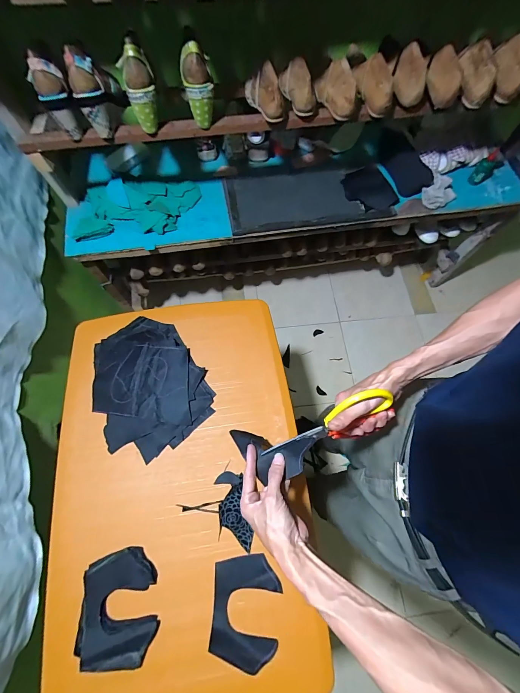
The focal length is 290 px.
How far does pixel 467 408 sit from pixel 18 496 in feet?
2.793

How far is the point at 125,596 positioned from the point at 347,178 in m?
1.237

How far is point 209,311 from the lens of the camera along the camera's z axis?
0.727 meters

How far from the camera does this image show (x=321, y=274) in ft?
5.334

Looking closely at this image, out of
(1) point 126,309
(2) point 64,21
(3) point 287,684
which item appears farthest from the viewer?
(1) point 126,309

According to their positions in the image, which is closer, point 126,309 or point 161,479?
point 161,479

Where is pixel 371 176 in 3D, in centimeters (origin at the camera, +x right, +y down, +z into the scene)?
(38.3, -58.4, 100.8)

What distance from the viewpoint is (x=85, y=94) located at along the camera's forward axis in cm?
62.5

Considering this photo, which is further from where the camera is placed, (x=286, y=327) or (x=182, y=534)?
(x=286, y=327)

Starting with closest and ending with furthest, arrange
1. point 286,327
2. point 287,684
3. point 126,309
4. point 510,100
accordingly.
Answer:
point 287,684 → point 510,100 → point 126,309 → point 286,327

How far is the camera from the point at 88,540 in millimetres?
549

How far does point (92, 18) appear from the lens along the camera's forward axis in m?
0.533

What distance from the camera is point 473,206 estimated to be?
103.7 cm

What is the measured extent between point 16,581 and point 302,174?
1.300m

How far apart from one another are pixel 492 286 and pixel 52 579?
2.088 m

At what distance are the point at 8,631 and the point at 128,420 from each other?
0.415 meters

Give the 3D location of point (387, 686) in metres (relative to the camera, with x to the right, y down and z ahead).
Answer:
(0.117, 0.313, 0.270)

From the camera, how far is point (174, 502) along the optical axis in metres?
0.570

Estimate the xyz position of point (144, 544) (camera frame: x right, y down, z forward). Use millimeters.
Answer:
(-214, 368, 545)

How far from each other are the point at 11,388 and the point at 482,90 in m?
1.418

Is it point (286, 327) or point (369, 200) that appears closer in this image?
point (369, 200)

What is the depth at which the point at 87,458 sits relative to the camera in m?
0.606

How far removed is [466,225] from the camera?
4.173ft
